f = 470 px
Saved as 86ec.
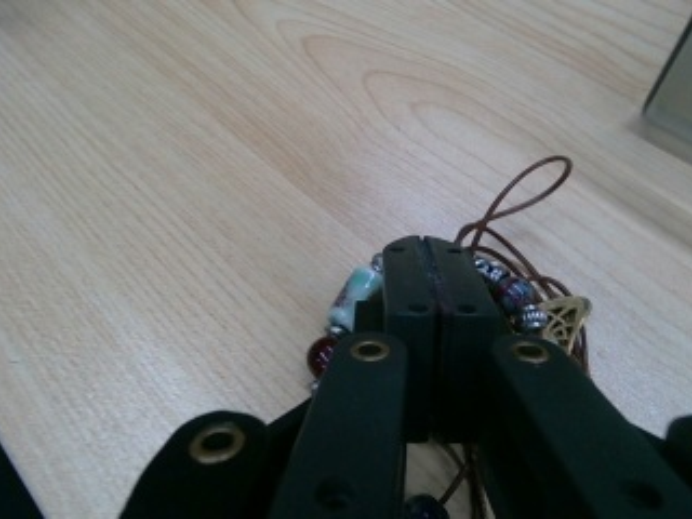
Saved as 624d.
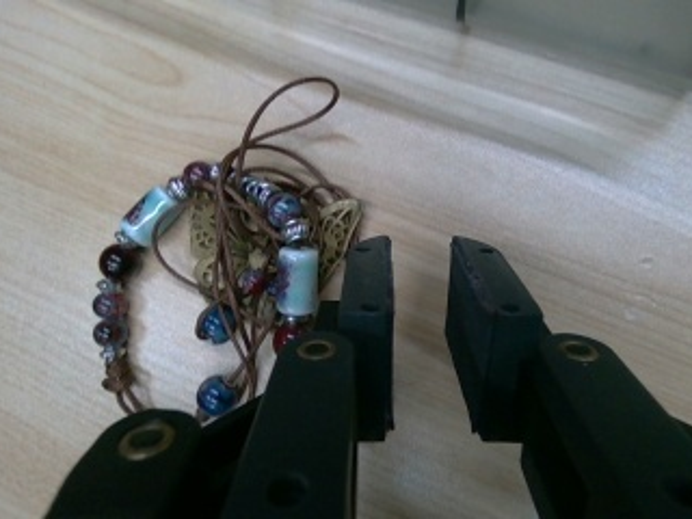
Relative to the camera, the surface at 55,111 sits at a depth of 14.4 cm.
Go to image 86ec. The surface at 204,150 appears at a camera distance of 14.8 cm.
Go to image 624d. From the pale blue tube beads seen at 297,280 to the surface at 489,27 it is 8.3 cm.
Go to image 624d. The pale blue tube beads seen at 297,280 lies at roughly 10.9 cm from the camera.
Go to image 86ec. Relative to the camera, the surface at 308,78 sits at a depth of 15.8 cm.
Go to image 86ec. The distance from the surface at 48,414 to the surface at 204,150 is 8.1 cm.
